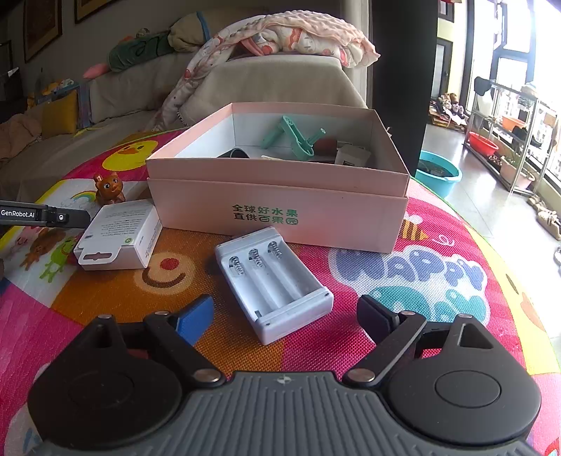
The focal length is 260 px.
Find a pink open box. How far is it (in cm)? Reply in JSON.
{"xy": [281, 196], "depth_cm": 17.9}
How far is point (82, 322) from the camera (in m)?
0.143
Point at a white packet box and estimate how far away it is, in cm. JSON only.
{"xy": [117, 233], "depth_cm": 18.0}
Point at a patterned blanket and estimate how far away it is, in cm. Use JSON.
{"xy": [281, 38], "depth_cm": 40.3}
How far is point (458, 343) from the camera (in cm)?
6.2
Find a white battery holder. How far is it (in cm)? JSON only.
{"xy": [272, 281], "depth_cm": 16.4}
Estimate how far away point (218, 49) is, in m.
0.415
